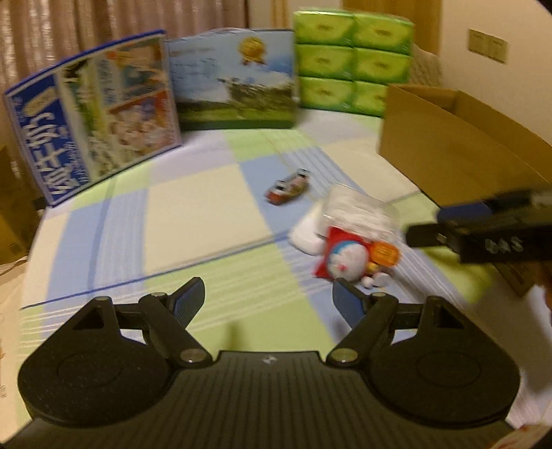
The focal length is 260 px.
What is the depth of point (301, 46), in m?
0.474
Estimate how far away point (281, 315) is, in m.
0.212
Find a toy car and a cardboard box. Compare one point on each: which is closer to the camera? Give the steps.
Toy car: pixel (288, 189), depth ≈ 30.7 cm
Cardboard box: pixel (461, 150), depth ≈ 23.9 cm
Comparison: 23.9 < 30.7
Closer to the camera: cardboard box
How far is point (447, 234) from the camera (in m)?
0.137
